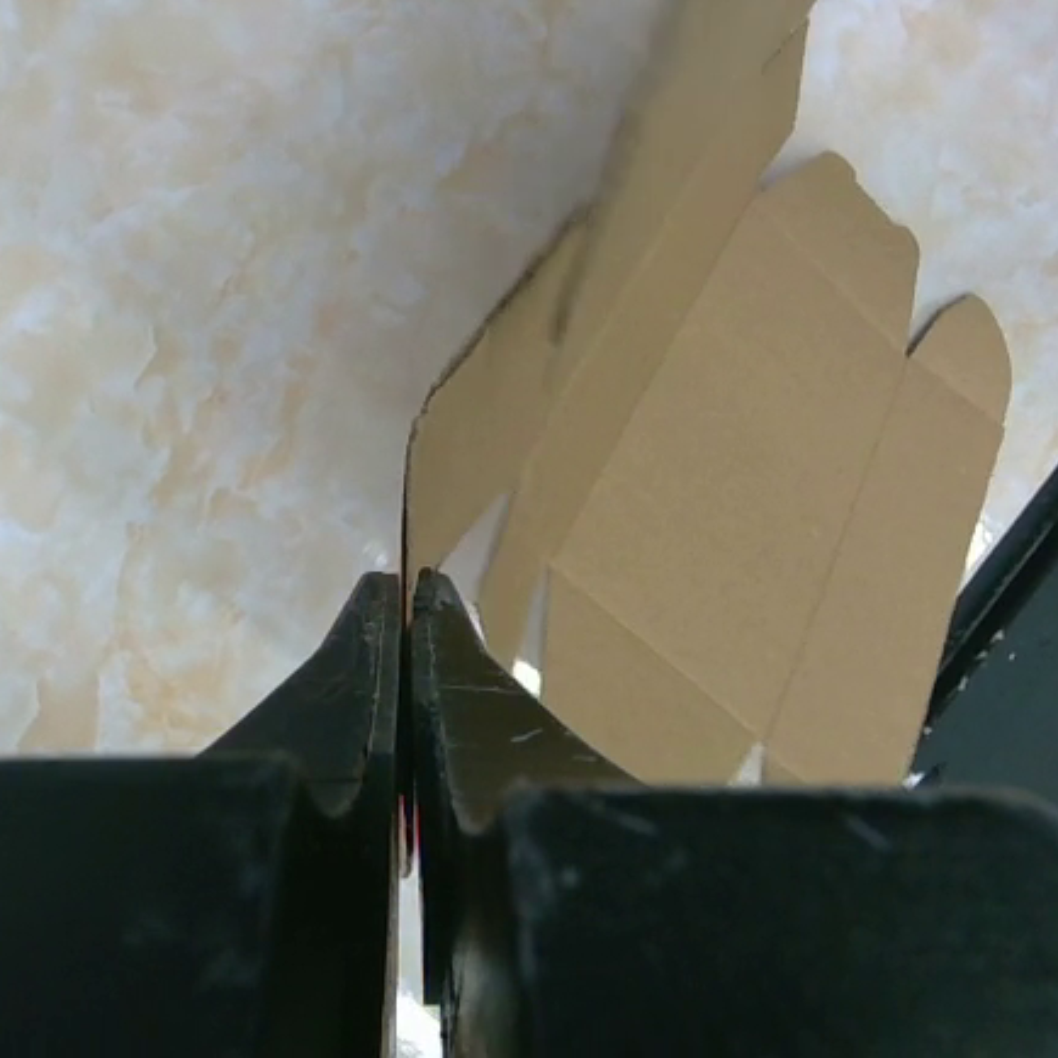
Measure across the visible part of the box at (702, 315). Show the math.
Real span ≈ 19.2 cm
Edge pixels: (536, 269), (1004, 399)
Span in the image = √((1004 − 536)² + (399 − 269)²) = 486 px
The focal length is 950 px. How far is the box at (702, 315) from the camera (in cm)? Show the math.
Depth = focal length × real span / span in the image = 950 × 19.2 / 486 = 37.5 cm
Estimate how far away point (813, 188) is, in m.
0.372
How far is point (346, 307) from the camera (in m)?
0.379
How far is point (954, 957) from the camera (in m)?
0.030
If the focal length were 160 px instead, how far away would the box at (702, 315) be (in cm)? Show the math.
Depth = focal length × real span / span in the image = 160 × 19.2 / 486 = 6.3 cm
